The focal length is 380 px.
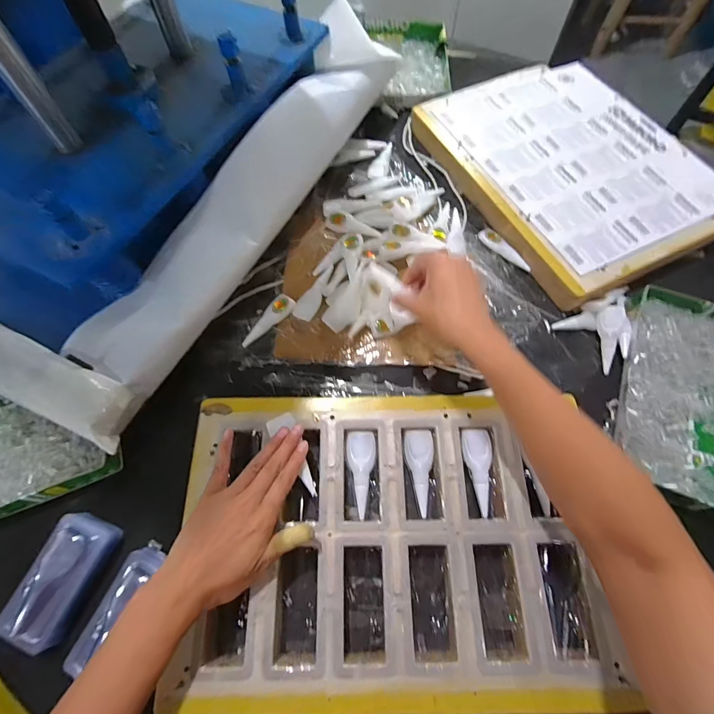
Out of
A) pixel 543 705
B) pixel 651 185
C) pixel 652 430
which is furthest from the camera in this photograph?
pixel 651 185

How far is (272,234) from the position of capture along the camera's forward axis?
19.40 inches

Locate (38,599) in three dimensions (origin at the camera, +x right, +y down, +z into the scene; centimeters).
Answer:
(-29.4, 22.4, 35.1)

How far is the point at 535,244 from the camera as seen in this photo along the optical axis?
20.29 inches

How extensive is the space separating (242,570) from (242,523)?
37 mm

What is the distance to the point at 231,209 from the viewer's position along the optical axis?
465 mm

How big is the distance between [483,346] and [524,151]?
1.360ft

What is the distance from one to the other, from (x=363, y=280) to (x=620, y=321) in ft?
1.097

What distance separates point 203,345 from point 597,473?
1.442ft

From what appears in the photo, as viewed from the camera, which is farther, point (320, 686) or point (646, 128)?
point (646, 128)

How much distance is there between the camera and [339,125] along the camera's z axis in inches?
22.07

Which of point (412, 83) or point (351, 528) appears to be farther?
point (412, 83)

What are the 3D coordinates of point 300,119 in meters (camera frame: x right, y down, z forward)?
(-0.076, -0.317, 0.508)

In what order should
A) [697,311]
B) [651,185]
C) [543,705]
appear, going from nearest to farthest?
[543,705] → [697,311] → [651,185]

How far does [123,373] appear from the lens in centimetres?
39.0

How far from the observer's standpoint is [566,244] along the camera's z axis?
507mm

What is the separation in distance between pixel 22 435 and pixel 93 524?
14.9cm

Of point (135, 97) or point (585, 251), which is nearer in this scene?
point (135, 97)

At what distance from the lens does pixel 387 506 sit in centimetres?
37.8

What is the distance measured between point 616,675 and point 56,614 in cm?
50.0

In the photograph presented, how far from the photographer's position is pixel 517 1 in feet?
5.906

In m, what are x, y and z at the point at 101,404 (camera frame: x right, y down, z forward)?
(-0.256, 0.047, 0.381)

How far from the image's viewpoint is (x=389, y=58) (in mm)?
603
